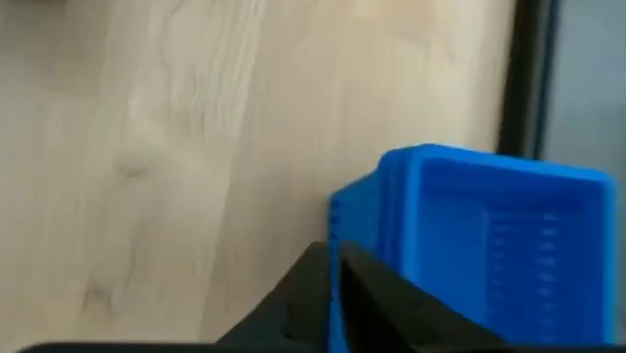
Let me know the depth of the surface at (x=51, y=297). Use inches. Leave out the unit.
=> 5.6
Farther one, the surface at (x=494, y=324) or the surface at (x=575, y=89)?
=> surface at (x=575, y=89)
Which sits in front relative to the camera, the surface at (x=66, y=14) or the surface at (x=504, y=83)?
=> surface at (x=66, y=14)
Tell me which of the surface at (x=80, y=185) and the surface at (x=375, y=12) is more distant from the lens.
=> surface at (x=375, y=12)
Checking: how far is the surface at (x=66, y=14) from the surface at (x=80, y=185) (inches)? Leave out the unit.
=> 2.5
